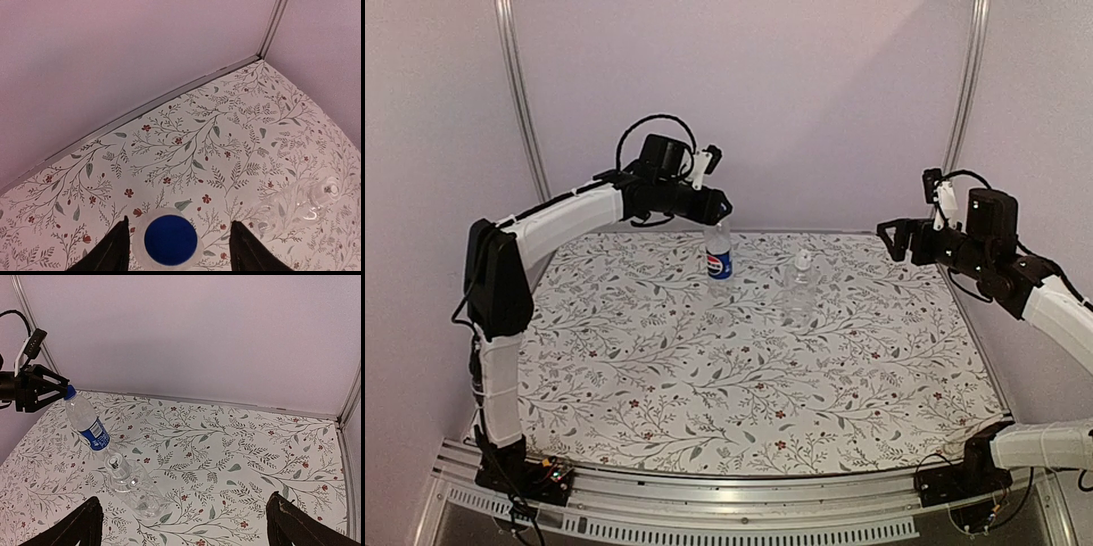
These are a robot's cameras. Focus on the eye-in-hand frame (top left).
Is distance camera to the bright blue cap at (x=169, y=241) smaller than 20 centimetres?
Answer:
Yes.
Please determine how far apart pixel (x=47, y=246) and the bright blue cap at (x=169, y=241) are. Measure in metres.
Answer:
0.320
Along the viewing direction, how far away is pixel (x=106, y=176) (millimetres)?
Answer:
345
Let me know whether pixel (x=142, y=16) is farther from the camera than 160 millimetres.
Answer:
Yes.
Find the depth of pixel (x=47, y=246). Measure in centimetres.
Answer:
25.3
